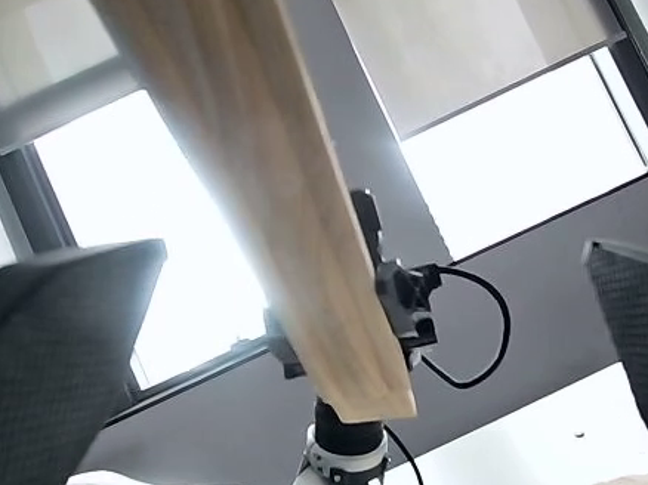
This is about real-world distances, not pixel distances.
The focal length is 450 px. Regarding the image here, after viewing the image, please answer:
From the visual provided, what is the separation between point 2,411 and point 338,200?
0.303ft

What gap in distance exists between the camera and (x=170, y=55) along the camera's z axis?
109 mm

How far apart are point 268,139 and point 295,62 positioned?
2.1 centimetres

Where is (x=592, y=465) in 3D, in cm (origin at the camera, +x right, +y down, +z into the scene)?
(35.5, 29.5, 57.0)

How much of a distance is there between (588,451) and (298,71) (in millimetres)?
700

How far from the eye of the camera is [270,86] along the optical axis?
113mm

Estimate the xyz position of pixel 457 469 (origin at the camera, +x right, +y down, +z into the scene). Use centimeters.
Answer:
(21.5, 36.4, 70.9)

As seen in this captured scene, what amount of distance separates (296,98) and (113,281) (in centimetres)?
6.5

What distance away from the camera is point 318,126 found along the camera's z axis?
0.12 m

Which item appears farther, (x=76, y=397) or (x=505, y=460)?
(x=505, y=460)

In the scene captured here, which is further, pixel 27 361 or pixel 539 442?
pixel 539 442

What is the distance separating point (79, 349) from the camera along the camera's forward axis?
0.07 m

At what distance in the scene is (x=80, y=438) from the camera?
0.230 ft

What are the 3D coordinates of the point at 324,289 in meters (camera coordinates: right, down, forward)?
(0.000, 0.016, 0.152)

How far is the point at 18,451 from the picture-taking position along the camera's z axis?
0.06m

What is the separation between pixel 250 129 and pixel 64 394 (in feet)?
0.25

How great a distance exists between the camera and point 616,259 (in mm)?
72

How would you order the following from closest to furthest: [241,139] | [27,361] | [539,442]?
[27,361], [241,139], [539,442]

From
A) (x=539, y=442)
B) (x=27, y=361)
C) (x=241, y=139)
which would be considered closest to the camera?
(x=27, y=361)

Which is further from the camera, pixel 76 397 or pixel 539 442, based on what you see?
pixel 539 442

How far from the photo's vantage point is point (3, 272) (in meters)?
0.06

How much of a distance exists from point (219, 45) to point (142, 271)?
58 mm

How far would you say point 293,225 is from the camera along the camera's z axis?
0.14 metres
